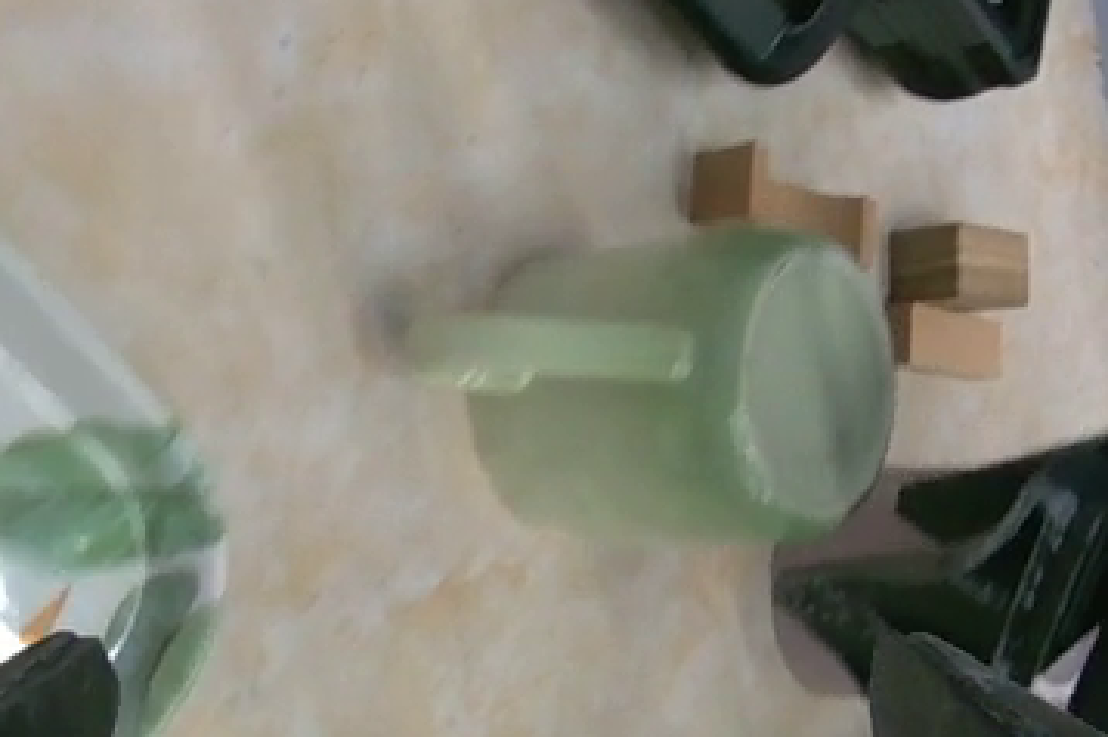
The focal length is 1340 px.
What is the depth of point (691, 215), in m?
0.45
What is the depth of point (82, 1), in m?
0.30
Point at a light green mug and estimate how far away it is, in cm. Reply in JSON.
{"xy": [670, 370], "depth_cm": 32.8}
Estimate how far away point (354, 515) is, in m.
0.35
